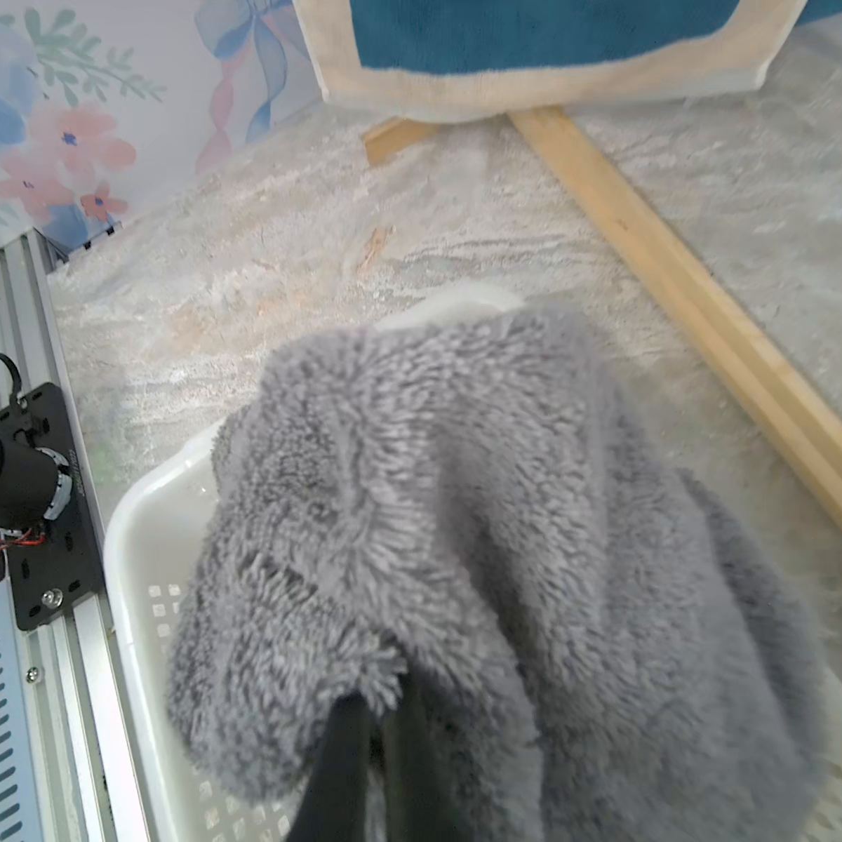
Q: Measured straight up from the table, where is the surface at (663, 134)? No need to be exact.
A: 0 cm
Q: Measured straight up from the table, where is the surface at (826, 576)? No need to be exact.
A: 0 cm
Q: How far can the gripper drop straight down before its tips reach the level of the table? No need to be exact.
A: 22 cm
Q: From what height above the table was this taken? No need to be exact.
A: 33 cm
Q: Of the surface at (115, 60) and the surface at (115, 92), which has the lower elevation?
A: the surface at (115, 92)
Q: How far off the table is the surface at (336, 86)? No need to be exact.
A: 10 cm
